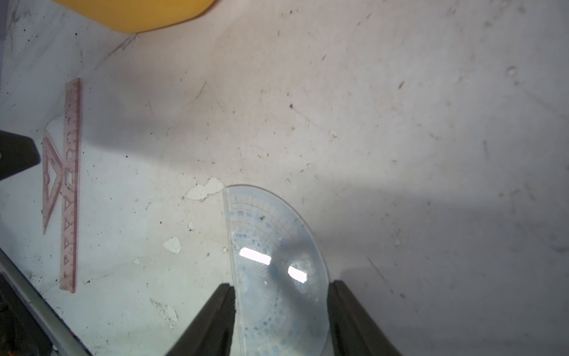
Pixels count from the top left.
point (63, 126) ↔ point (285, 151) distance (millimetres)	284
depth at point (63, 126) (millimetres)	229
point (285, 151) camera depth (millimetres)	112
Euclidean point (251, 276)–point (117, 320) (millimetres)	147
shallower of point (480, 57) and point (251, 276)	point (480, 57)
